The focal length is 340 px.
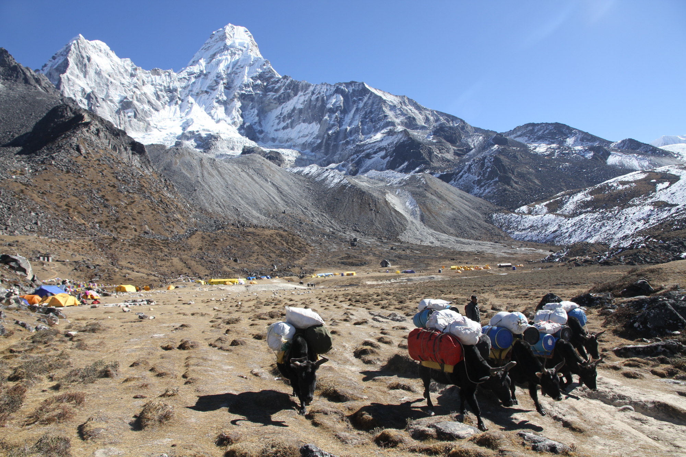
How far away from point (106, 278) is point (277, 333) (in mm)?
37947

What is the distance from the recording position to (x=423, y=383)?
23.1 ft

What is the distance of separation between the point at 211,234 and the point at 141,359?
5925cm

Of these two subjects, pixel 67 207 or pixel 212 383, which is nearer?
pixel 212 383

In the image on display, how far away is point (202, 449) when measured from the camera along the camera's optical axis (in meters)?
4.75

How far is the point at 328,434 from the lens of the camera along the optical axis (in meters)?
5.59

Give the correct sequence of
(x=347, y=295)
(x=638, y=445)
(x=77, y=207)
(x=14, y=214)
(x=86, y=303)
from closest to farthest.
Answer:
(x=638, y=445)
(x=86, y=303)
(x=347, y=295)
(x=14, y=214)
(x=77, y=207)

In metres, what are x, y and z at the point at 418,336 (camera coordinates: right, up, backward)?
(1.50, -2.16, -6.71)

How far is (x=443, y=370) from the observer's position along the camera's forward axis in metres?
6.16

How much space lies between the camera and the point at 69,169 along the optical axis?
56250mm

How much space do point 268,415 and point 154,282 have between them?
38132 mm

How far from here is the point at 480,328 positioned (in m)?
6.31

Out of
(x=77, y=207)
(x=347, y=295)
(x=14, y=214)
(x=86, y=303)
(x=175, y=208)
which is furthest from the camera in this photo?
(x=175, y=208)

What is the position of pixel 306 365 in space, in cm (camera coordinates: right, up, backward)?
(-68, -258, -632)

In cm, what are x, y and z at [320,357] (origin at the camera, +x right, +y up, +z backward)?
(-49, -279, -729)

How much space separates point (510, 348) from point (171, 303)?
21608 mm

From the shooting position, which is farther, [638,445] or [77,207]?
[77,207]

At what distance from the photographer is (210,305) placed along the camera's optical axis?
2228cm

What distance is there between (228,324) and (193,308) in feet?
25.8

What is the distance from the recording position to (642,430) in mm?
6238

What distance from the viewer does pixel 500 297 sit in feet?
77.6

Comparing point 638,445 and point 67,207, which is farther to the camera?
point 67,207

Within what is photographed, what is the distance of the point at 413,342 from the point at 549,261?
6659cm
